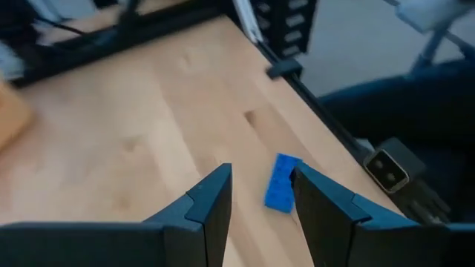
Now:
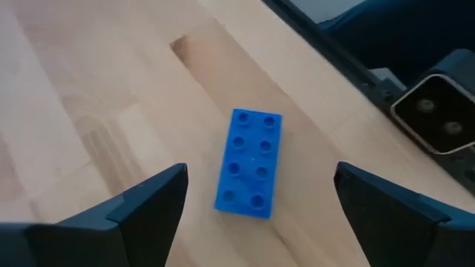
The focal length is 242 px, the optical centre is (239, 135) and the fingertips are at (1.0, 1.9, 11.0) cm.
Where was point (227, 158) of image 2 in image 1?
[273, 176]
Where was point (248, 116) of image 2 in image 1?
[284, 157]
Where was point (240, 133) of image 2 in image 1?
[279, 165]
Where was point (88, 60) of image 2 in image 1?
[199, 118]
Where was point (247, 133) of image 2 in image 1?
[283, 166]
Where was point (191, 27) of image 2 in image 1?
[256, 106]
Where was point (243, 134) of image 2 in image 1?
[281, 166]
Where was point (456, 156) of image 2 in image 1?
[397, 194]
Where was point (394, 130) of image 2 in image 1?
[367, 177]
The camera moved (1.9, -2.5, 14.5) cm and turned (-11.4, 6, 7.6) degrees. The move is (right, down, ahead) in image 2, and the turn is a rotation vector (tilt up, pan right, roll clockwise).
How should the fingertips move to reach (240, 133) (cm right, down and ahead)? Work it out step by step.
Same point in image 1: (279, 165)
Lens distortion: small
Corrected for the turn = (279, 165) rotated by (11.4, -6, -7.6) degrees = (254, 113)
Shift in y = 113 - 133 = -20 px
Pixels from centre = 113 - 135 = -22 px
Depth = (focal length * move down - pixels from centre * move ahead) / shift = (242 * (-2.5) - (-22) * 14.5) / (-20) = (-605 - (-319)) / (-20) = -286 / (-20) = 14.3 cm
Right of the camera = (x - centre x) * depth / focal length = (240 - 239) * 14.3 / 242 = 0.1 cm
Down from the camera = (y - centre y) * depth / focal length = (133 - 135) * 14.3 / 242 = -0.1 cm
Offset = (right, down, depth) - fingertips = (0.1, -0.1, 14.3) - (1.0, 1.9, 11.0) = (-0.9, -2.0, 3.3) cm
Between the fingers? no
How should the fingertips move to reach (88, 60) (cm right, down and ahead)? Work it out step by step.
Same point in image 1: (199, 118)
Lens distortion: small
Corrected for the turn = (199, 118) rotated by (11.4, -6, -7.6) degrees = (165, 75)
Shift in x = 165 - 88 = 77 px
Pixels from centre = 165 - 239 = -74 px
Depth = (focal length * move right - pixels from centre * move ahead) / shift = (242 * 1.9 - (-74) * 14.5) / 77 = (459.8 - (-1073)) / 77 = 1532.8 / 77 = 19.9 cm
Right of the camera ≈ -12.6 cm
Down from the camera ≈ -6.3 cm
Offset = (right, down, depth) - fingertips = (-12.6, -6.3, 19.9) - (1.0, 1.9, 11.0) = (-13.6, -8.2, 8.9) cm
Between the fingers? no
